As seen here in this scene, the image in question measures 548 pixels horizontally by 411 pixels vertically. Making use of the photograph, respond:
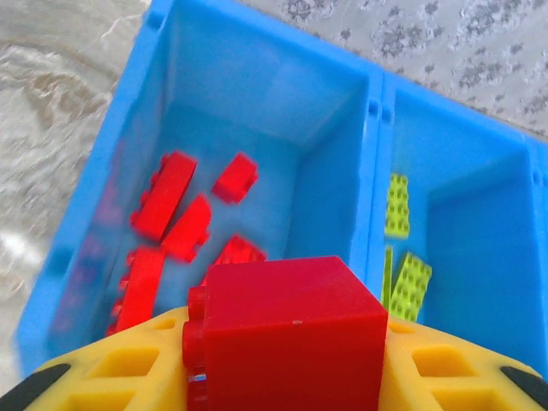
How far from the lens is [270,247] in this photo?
28.7 centimetres

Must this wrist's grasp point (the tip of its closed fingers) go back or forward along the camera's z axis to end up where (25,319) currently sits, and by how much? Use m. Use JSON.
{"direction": "forward", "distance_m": 0.039}

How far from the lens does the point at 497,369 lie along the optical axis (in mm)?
61

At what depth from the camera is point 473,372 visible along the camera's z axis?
0.062 m

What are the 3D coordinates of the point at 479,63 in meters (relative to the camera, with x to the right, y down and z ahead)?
(0.235, -0.166, 0.387)

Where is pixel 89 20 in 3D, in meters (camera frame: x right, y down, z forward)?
(-0.164, -0.162, 0.288)

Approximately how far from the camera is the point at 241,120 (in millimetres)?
297

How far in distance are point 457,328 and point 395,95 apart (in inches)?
8.00

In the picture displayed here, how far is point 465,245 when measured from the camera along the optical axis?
302 mm

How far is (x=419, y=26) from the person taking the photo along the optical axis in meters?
0.348

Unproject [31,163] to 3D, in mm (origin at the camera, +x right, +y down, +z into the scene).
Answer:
(-182, -31, 245)

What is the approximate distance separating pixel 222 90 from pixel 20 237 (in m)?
0.179

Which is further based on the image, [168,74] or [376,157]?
[168,74]

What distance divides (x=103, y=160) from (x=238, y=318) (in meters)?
0.125

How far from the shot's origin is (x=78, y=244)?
14.4cm

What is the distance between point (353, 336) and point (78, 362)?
54 millimetres

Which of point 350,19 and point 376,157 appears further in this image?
point 350,19

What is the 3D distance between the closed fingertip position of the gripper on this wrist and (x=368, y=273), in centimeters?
10.6

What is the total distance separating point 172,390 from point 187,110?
0.265m

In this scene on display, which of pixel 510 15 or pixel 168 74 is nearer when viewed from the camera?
pixel 168 74

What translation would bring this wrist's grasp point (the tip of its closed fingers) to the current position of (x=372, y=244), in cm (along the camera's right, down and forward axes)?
(5.3, -1.3, 10.0)

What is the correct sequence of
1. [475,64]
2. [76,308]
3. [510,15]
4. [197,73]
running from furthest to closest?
1. [475,64]
2. [510,15]
3. [197,73]
4. [76,308]

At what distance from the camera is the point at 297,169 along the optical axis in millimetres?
316

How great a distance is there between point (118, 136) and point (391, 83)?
179 millimetres

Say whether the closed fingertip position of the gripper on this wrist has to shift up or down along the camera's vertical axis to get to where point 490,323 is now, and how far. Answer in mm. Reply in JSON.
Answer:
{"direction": "down", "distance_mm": 57}

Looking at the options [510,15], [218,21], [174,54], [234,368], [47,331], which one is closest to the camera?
[234,368]

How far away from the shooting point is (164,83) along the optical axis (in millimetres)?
237
